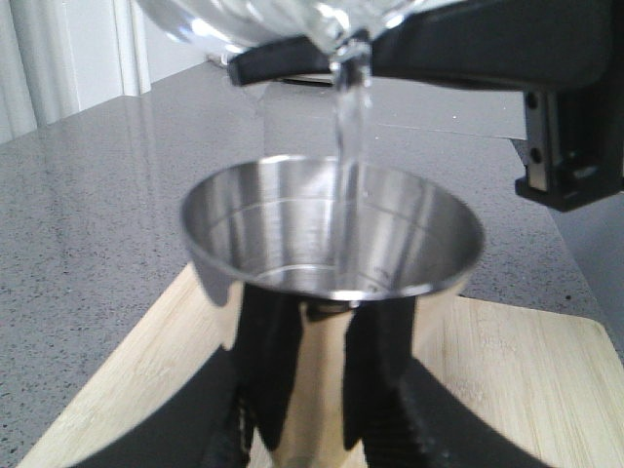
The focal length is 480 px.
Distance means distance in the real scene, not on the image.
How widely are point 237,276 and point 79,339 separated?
0.893 feet

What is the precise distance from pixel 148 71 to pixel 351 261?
0.827m

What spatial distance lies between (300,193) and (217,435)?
5.0cm

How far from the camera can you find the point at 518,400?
24.7 centimetres

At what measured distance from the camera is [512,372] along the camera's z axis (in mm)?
264

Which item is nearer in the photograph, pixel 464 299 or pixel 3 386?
pixel 3 386

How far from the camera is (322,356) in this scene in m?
0.069

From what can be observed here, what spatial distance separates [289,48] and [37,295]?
1.010ft

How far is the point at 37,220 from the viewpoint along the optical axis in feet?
1.371

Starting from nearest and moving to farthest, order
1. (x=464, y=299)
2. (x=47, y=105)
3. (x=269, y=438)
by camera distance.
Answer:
(x=269, y=438) < (x=464, y=299) < (x=47, y=105)

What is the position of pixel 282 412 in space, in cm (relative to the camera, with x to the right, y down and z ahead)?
(-0.5, 3.3, 8.1)

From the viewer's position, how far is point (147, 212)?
0.445m

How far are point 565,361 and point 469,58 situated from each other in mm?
239

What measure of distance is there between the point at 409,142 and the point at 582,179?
22.56 inches

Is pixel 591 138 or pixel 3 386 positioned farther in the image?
pixel 3 386

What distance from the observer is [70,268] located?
0.358m

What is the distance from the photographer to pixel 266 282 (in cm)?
6.1

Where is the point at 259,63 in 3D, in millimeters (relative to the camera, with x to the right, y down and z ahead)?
(-11, -30, 96)

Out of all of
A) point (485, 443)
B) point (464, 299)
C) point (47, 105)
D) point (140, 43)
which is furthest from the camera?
point (140, 43)

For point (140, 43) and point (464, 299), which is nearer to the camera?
point (464, 299)

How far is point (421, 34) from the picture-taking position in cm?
9.5

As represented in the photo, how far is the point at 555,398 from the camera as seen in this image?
0.250m

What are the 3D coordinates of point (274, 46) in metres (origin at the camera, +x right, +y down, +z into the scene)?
(-0.007, -0.033, 0.095)
